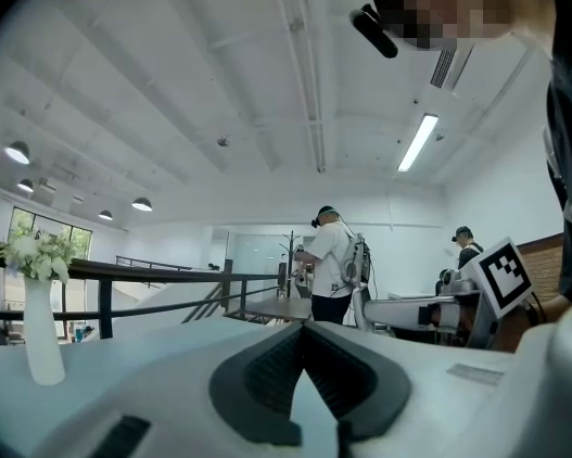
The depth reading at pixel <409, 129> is 6.9 ft.
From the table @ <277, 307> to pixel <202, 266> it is 11.1 ft.
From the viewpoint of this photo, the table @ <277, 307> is 5.0 ft away.
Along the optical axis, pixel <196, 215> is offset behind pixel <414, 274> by 5.2 ft.
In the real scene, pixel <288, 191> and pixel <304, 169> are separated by 2.2 ft, point to point.
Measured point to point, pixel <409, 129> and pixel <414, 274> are 9.0 ft apart.
